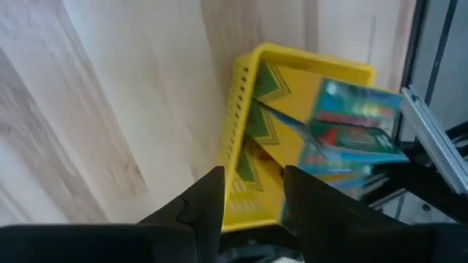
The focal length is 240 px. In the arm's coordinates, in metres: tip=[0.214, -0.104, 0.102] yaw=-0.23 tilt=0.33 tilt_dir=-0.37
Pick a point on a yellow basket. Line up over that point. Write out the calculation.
Yellow basket: pixel (241, 124)
Spot straight below the gripper: (204, 107)
Gap right in the image: about 0.014 m
Gap up in the image: about 0.003 m
Image right, in the arm's axes = (cos(yaw), sin(yaw)) = (cos(-0.23), sin(-0.23)) = (0.974, -0.228)
Image up, in the arm's axes = (-sin(yaw), cos(yaw)) = (0.228, 0.974)
Move = gap right * image right + gap up * image up = 0.014 * (0.974, -0.228) + 0.003 * (0.228, 0.974) = (0.014, 0.000) m
Target = tip + move = (0.214, -0.104) + (0.014, 0.000) = (0.228, -0.104) m
Length of the move = sqrt(0.014^2 + 0.000^2) = 0.014 m
Already lined up (within 0.02 m)? 0.014 < 0.02, so yes
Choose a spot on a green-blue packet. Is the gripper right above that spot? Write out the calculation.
Green-blue packet: pixel (355, 121)
Spot straight below the gripper: (204, 107)
Gap right in the image: about 0.071 m
Gap up in the image: about 0.013 m, ignoring height (the point only appears below the landing spot because of the viewpoint)
Image right, in the arm's axes = (cos(yaw), sin(yaw)) = (cos(-0.23), sin(-0.23)) = (0.974, -0.228)
Image up, in the arm's axes = (-sin(yaw), cos(yaw)) = (0.228, 0.974)
Move = gap right * image right + gap up * image up = 0.071 * (0.974, -0.228) + 0.013 * (0.228, 0.974) = (0.072, -0.004) m
Target = tip + move = (0.214, -0.104) + (0.072, -0.004) = (0.286, -0.108) m
Length of the move = sqrt(0.072^2 + (-0.004)^2) = 0.072 m
Lined up (within 0.02 m)? 0.072 >= 0.02, so no
